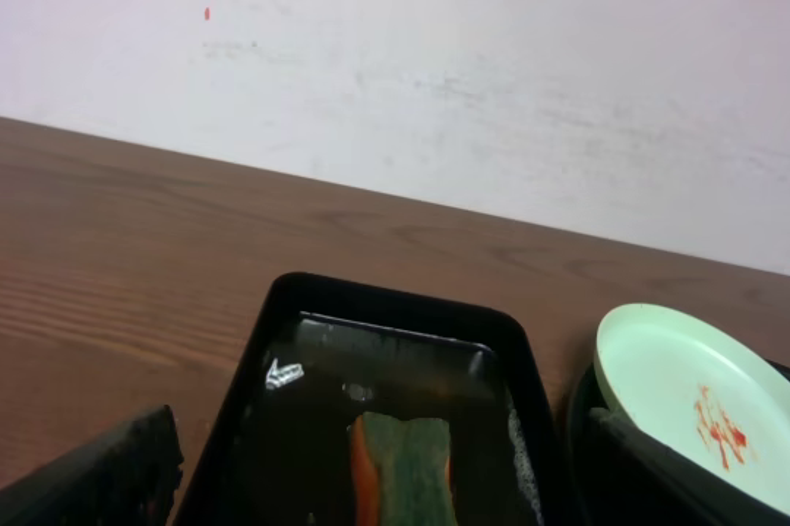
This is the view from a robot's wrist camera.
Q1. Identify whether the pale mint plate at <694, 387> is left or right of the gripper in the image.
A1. Right.

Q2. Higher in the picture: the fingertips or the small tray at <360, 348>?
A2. The small tray at <360, 348>.

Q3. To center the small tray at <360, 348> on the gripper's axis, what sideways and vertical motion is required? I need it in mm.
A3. 13 mm left / 139 mm down.

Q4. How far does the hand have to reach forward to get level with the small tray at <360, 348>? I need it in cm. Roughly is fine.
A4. 22 cm.

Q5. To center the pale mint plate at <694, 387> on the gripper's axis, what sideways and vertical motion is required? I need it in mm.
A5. 247 mm right / 177 mm down.

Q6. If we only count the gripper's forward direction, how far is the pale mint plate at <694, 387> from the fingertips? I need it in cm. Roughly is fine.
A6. 22 cm.

